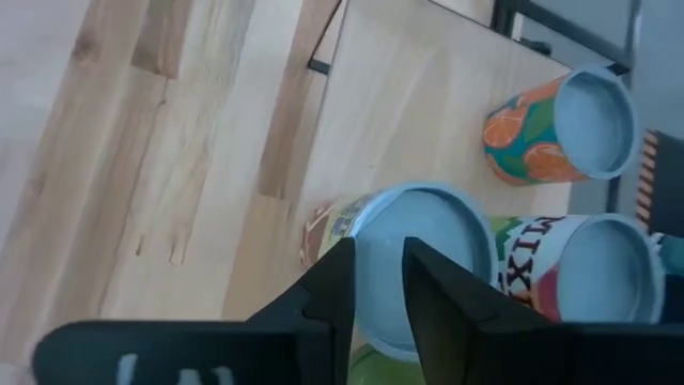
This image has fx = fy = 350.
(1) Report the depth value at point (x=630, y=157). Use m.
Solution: 0.196 m
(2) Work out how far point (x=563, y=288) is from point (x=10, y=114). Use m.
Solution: 0.399 m
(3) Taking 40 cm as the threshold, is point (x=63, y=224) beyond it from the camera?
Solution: No
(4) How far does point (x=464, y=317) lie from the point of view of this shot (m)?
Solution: 0.065 m
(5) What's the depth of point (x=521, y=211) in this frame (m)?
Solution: 0.236 m
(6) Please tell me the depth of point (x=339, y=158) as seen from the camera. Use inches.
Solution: 7.8 in
